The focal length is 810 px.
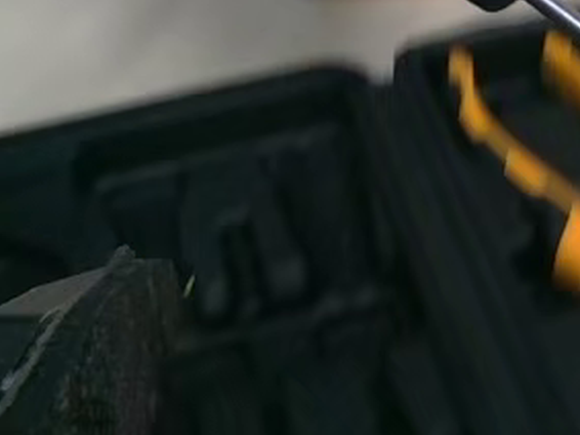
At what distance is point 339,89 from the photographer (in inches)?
10.41

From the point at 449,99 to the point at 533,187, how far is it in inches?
1.83

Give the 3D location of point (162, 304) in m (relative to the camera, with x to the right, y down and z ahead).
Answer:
(-0.015, 0.010, 0.099)

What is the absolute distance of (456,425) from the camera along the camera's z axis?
195 millimetres

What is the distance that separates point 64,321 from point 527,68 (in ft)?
0.743

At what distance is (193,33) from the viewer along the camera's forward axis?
331 millimetres

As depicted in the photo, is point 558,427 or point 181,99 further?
point 181,99

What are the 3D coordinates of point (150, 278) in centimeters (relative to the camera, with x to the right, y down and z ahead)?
(-1.6, 0.7, 9.5)

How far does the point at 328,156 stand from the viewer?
25.5 cm

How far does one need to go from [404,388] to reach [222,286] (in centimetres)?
6.1

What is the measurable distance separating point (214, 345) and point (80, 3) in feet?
0.644

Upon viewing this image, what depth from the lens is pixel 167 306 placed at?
0.101 meters

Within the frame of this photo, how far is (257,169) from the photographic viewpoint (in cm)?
26.1

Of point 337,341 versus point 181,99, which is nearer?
point 337,341

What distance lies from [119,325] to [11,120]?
9.79 inches

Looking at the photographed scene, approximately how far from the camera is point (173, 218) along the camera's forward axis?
0.256m

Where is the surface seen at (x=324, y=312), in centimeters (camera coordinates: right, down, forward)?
(1.0, 2.6, 22.2)

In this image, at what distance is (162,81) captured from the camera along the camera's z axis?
1.033ft

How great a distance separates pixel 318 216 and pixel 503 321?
66mm

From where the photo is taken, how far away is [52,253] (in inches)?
9.91

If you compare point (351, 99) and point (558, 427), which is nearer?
point (558, 427)
